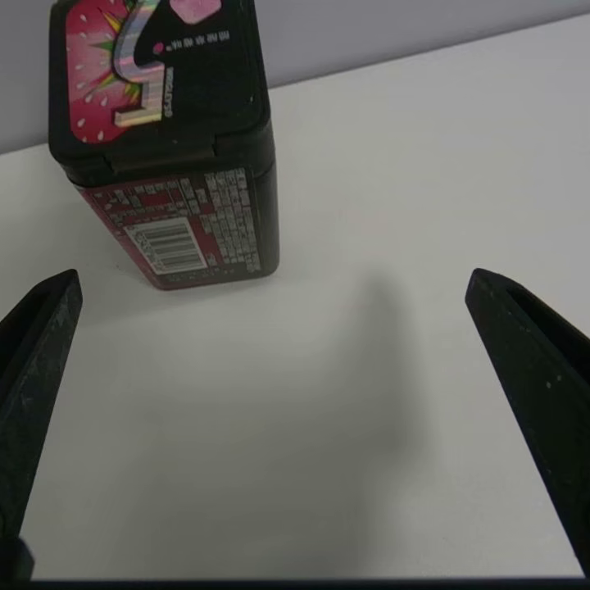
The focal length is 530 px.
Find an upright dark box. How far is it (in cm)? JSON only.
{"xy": [165, 147], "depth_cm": 9.6}
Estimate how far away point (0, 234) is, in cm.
19.2
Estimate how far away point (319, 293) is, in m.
0.175
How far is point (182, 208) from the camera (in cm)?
11.6
